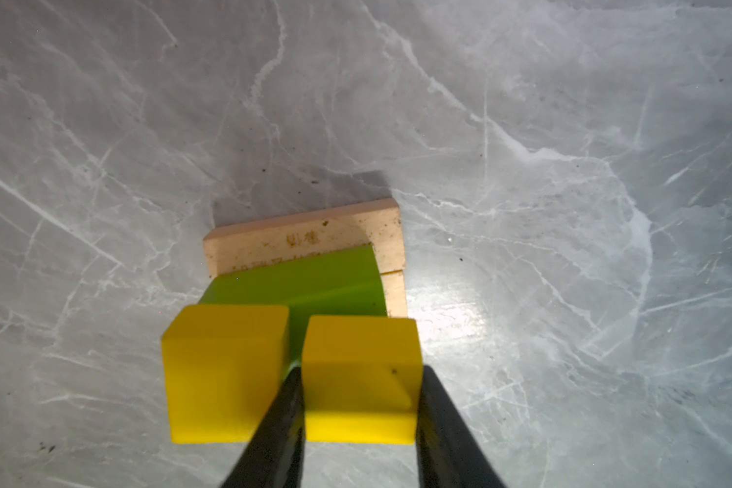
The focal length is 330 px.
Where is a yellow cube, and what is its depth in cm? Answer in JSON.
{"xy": [224, 356], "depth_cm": 8.5}
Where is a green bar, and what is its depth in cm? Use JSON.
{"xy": [310, 283], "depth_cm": 10.7}
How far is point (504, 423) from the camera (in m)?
0.173
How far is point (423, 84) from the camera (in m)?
0.129
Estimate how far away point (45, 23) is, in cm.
11.4
